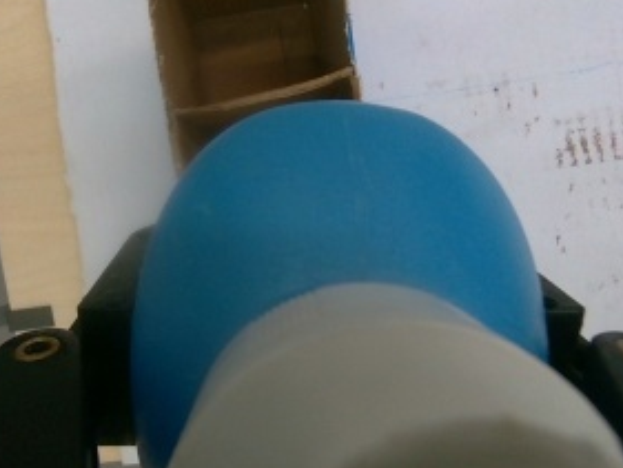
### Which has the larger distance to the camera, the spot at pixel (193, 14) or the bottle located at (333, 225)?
the spot at pixel (193, 14)

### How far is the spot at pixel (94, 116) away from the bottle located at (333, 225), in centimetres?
Estimated: 38.5 cm.

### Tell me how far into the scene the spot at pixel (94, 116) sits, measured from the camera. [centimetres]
Looks like 39.9 cm.

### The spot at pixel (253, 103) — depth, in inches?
9.7 in or so.

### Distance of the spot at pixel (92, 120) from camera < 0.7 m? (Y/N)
Y

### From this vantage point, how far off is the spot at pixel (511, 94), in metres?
Estimated at 0.411 m.

